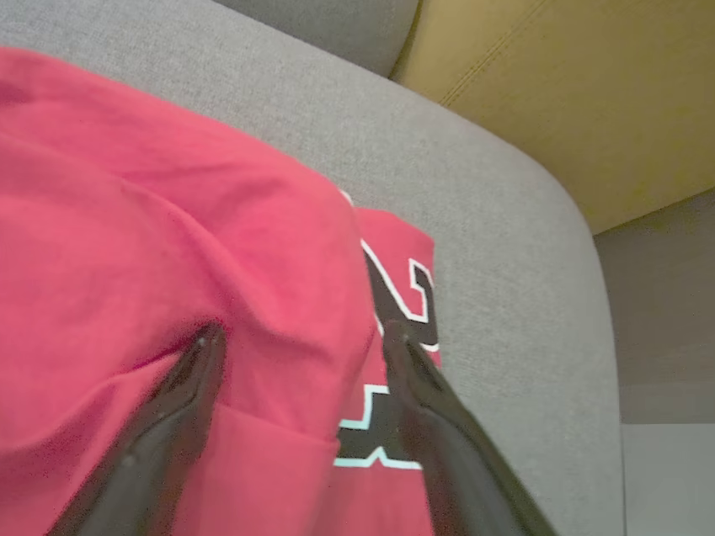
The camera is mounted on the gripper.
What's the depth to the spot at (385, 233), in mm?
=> Approx. 196 millimetres
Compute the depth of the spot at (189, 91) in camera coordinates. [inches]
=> Approx. 7.8 inches
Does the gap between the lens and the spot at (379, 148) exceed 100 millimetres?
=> Yes
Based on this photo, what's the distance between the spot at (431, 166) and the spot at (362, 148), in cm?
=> Approx. 5.2 centimetres
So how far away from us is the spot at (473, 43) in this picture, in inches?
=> Approx. 14.8 inches
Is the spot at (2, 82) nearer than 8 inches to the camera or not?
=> Yes
